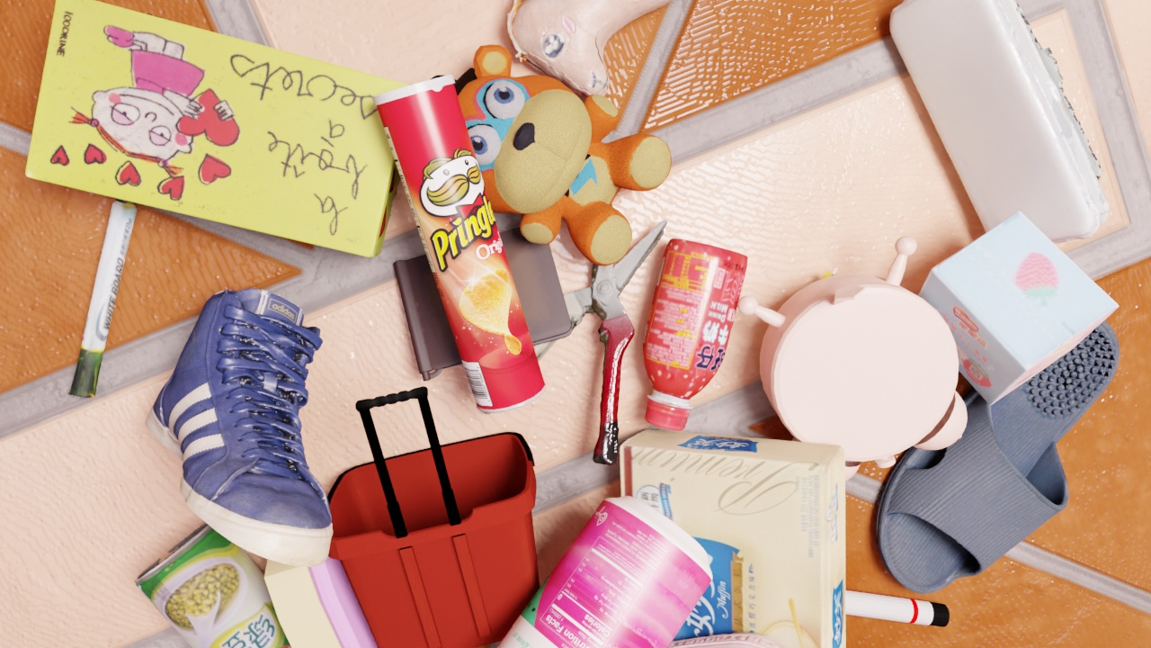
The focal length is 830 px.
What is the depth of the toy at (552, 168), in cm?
57.7
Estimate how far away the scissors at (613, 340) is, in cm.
61.4
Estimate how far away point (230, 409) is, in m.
0.479
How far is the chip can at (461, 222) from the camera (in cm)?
53.9
